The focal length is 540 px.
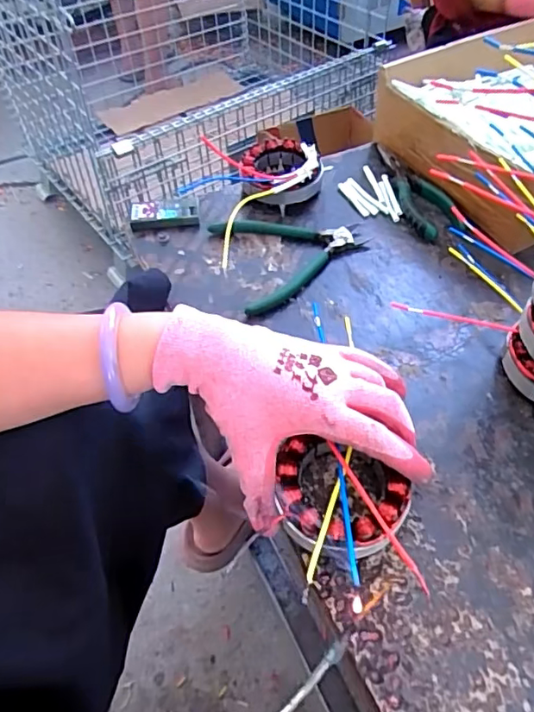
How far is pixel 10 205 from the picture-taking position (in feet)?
4.982

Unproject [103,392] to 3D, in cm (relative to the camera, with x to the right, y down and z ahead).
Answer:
(-10.3, 2.2, 35.6)

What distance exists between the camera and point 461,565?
0.344 m

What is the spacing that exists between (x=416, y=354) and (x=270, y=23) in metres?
1.557

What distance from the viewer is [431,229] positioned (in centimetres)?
51.5

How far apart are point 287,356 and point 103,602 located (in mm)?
225

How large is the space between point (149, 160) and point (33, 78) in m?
0.408

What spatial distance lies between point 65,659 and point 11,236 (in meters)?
1.283

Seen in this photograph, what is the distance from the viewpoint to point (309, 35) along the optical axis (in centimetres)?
147.0

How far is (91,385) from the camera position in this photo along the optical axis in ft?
1.144

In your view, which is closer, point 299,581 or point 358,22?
point 299,581

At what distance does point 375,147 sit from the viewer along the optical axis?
0.593 metres

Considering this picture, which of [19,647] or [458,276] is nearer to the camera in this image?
[19,647]

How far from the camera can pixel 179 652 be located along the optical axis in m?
0.840

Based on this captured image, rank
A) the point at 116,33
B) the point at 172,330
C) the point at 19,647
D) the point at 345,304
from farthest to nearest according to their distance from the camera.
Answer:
1. the point at 116,33
2. the point at 345,304
3. the point at 19,647
4. the point at 172,330

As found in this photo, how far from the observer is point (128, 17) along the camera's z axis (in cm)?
148.1

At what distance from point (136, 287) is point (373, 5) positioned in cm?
118.6

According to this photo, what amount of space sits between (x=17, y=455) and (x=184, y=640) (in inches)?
23.13

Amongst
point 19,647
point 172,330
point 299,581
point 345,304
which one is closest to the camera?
point 172,330

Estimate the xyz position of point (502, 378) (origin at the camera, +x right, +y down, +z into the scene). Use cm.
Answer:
(18.7, 1.7, 42.3)

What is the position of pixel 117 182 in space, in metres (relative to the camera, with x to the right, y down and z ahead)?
(-0.283, -0.333, 1.033)

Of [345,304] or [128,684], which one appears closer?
[345,304]

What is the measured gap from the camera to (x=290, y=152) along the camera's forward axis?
1.895 feet
